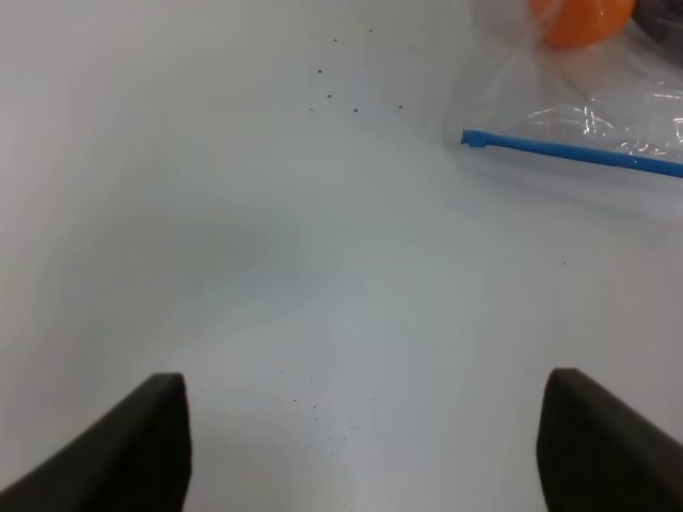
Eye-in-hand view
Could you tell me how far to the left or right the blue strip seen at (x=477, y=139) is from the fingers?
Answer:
Just about 9.3 cm right.
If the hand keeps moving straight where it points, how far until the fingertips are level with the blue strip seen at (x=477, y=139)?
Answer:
About 36.3 cm.
